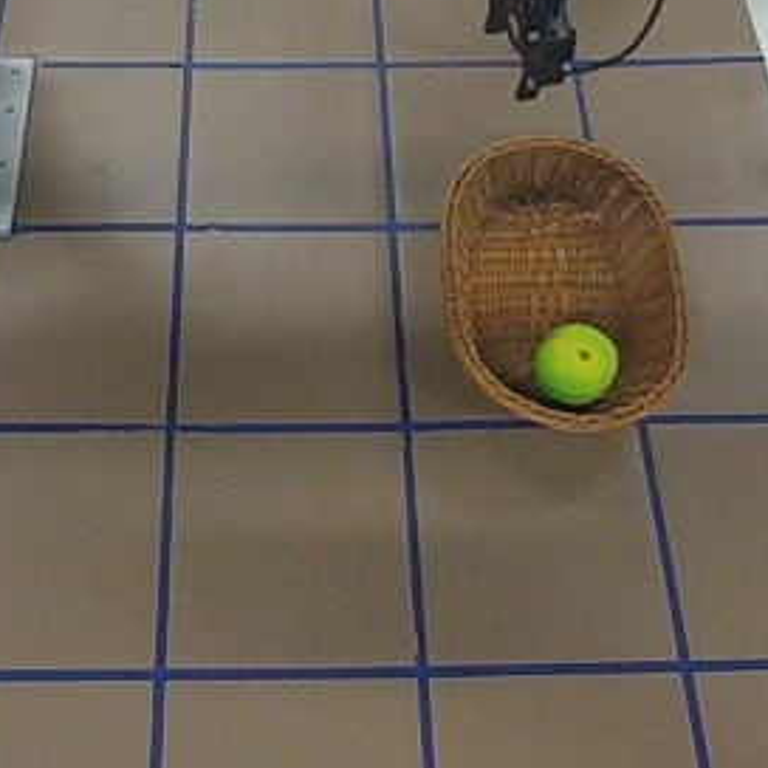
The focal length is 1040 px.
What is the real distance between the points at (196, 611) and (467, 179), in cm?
53.2
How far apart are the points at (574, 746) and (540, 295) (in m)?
0.443
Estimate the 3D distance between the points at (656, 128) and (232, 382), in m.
0.599
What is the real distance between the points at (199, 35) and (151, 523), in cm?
63.0
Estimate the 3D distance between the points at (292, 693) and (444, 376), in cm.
34.9
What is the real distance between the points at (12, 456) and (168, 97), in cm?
47.5
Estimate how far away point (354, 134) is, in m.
1.248
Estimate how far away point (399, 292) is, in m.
1.141
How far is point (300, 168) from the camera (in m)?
1.223
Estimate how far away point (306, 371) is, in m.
1.095
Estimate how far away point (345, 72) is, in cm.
129.7
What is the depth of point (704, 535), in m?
1.003
